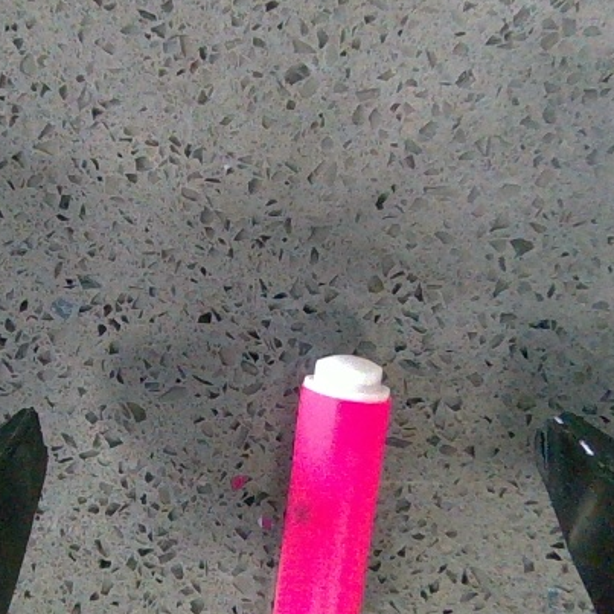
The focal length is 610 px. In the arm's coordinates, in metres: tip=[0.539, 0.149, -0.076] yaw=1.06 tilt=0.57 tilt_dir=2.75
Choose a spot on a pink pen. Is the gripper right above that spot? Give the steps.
Pink pen: at (345, 399)
Going straight down, the gripper lands at: (279, 417)
Gap right in the image ≈ 0.010 m
Gap up in the image ≈ 0.005 m
Image right, in the arm's axes = (cos(yaw), sin(yaw)) = (cos(1.06), sin(1.06)) = (0.489, 0.872)
Image up, in the arm's axes = (-sin(yaw), cos(yaw)) = (-0.872, 0.489)
Move = gap right * image right + gap up * image up = 0.010 * (0.489, 0.872) + 0.005 * (-0.872, 0.489) = (0.001, 0.011) m
Target = tip + move = (0.539, 0.149) + (0.001, 0.011) = (0.540, 0.160) m
Distance to move = sqrt(0.001^2 + 0.011^2) = 0.011 m
Lined up (within 0.02 m)? 0.011 < 0.02, so yes
